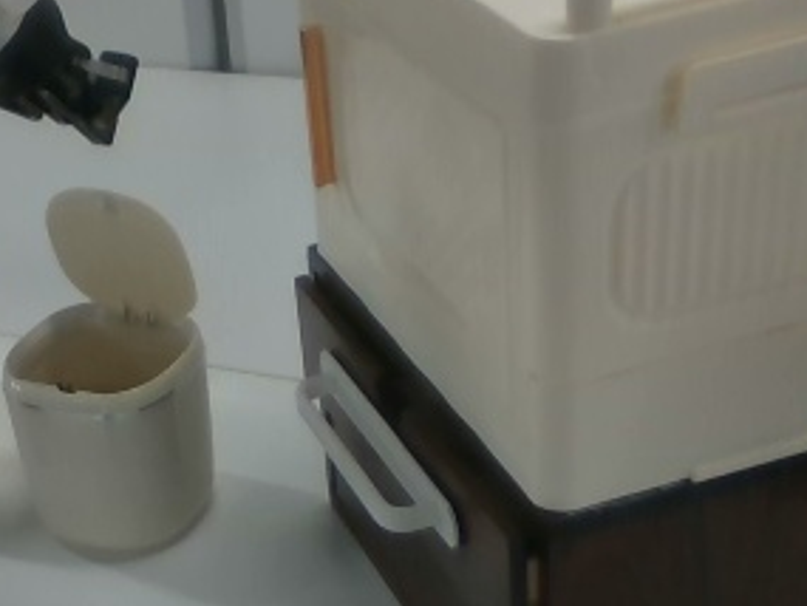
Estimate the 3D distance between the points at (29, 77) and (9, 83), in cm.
1.2
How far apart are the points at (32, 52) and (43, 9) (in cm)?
2.5
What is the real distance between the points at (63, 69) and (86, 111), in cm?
6.8
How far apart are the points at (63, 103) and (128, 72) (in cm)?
4.9
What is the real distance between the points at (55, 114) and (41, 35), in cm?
11.2
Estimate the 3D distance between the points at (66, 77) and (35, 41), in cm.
5.0
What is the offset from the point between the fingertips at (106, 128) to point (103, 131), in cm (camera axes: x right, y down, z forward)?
-0.1, 0.5, -1.6
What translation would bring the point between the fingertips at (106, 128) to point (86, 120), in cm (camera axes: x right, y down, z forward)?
-1.1, 0.3, -4.6
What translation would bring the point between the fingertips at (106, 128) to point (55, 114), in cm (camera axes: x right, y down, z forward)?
-3.1, -0.1, -4.3
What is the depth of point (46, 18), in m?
0.993
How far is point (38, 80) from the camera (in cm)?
100.9
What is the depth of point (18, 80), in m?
1.001
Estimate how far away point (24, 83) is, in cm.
100.5
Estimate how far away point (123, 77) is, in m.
1.036
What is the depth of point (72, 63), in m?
1.022
